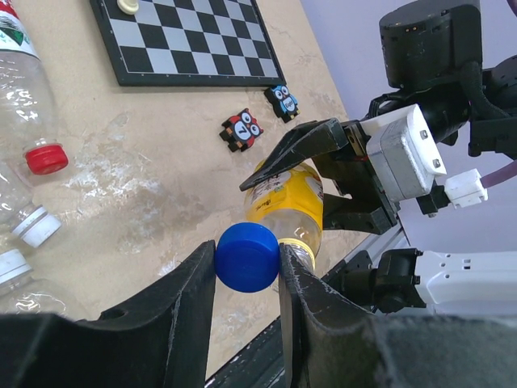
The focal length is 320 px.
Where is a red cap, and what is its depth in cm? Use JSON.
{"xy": [47, 159], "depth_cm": 28.3}
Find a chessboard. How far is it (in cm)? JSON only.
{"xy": [176, 42], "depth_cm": 44.2}
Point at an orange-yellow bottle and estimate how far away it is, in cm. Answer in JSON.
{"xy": [284, 204], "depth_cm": 21.8}
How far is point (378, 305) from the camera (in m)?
0.483
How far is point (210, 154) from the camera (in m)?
0.460
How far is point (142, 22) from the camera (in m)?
0.414
